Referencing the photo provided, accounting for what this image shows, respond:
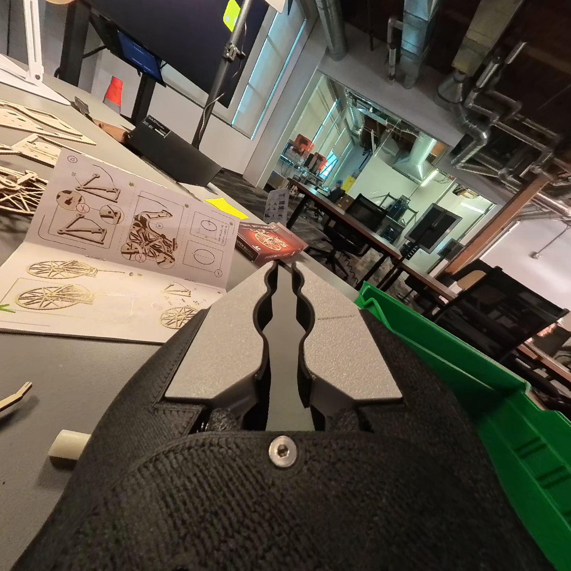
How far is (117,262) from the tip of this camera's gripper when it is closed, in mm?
162

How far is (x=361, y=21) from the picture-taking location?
3.93 m

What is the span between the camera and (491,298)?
1554 millimetres

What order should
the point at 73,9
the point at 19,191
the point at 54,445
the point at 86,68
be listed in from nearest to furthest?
the point at 54,445 → the point at 19,191 → the point at 73,9 → the point at 86,68

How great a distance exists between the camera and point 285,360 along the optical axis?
234mm

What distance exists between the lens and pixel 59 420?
114mm

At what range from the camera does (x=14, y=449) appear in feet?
0.33

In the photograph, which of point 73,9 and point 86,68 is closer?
point 73,9

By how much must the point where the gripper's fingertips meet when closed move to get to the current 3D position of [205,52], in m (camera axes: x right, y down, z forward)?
(-0.551, -1.584, 1.489)

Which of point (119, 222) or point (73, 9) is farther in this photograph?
point (73, 9)

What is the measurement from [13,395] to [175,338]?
0.302 ft

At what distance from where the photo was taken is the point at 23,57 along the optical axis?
6.295ft

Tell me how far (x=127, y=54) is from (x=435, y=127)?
4563 millimetres

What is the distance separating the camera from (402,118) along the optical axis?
13.687 feet

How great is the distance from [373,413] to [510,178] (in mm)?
5732

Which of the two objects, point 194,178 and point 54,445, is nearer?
point 54,445

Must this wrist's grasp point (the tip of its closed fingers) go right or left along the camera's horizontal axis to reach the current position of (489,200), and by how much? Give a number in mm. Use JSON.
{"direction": "right", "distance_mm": 4068}

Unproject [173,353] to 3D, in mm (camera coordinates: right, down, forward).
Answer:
(-36, 22, 77)

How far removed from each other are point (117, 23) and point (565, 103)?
498.7 cm

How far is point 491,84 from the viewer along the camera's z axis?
315.5 centimetres

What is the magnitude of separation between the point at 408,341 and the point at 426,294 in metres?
2.03

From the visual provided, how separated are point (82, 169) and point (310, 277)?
0.751ft

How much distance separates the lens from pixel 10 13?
1801 millimetres

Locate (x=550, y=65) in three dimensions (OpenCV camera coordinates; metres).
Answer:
(3.098, -2.570, 2.799)

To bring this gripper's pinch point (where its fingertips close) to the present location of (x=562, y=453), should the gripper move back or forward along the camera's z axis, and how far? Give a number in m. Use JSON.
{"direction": "forward", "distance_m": 0.045}

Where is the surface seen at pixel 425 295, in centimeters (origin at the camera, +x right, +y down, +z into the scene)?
(115.6, 8.5, 197.9)

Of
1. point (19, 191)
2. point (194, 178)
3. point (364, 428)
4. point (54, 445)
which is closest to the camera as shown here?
point (364, 428)
